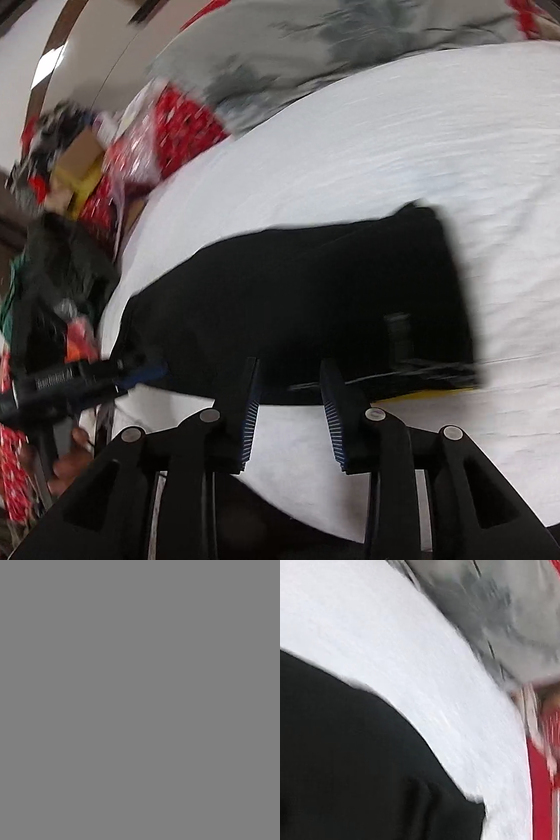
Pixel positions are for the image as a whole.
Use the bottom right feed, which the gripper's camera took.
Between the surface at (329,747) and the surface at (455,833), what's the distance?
About 6.4 inches.
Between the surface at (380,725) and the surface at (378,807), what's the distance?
About 2.5 inches.
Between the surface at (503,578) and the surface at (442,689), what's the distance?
About 10.0 inches.
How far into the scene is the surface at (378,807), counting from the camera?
About 8.0 inches.
